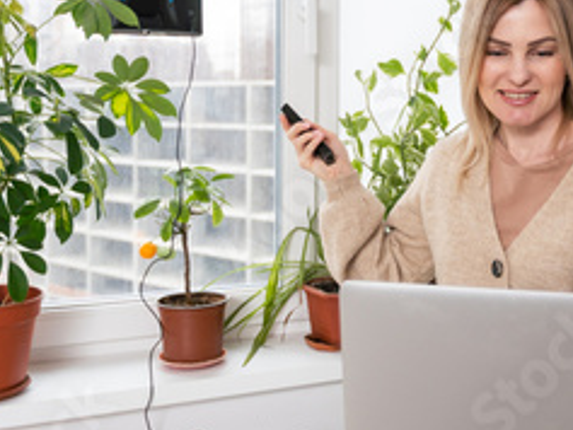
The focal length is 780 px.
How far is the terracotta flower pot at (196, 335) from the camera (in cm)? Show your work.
Edge pixels: (193, 292), (192, 368)
Real size ≈ 16.0 cm
Apparent size = sqrt((193 - 192)^2 + (368 - 292)^2) = 76 px
Depth = focal length * real size / apparent size = 780 * 16.0 / 76 = 164.2 cm
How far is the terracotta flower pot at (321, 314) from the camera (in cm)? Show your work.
Edge pixels: (320, 277), (324, 350)
Real size ≈ 16.6 cm
Apparent size = sqrt((324 - 320)^2 + (350 - 277)^2) = 73 px
Depth = focal length * real size / apparent size = 780 * 16.6 / 73 = 177.4 cm
